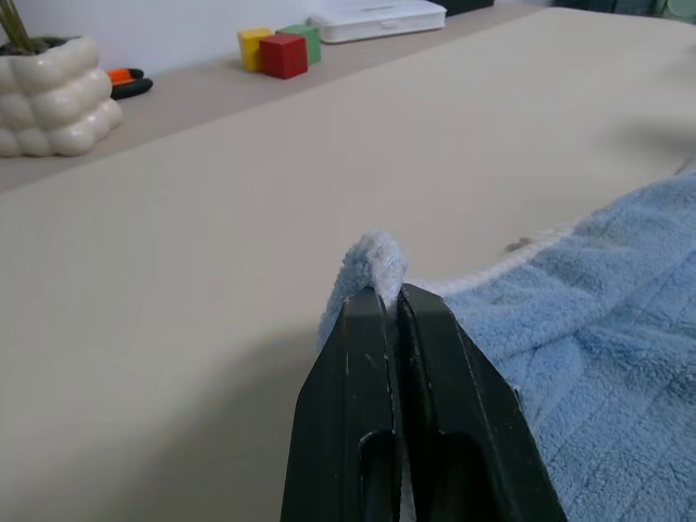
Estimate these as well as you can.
depth of point 587,295
I need it in centimetres. Return JSON.
Answer:
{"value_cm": 14.1}
Based on this photo, what's the distance between point 427,360 and point 17,126 in centimetres? Return JSON.
Answer:
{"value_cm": 43.1}
What distance separates point 20,132 from the camera in centimetres? Return JSON.
Answer:
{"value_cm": 36.2}
